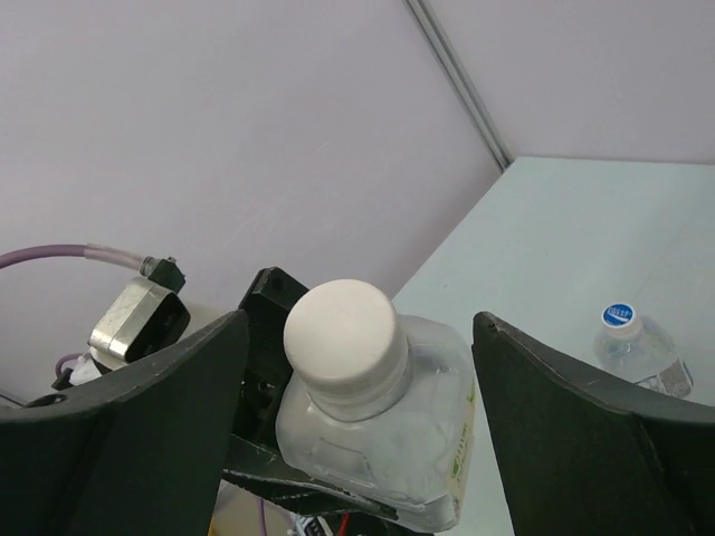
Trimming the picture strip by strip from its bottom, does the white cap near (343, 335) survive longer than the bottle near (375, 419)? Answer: yes
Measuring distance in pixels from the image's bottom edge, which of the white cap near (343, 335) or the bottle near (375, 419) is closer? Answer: the bottle
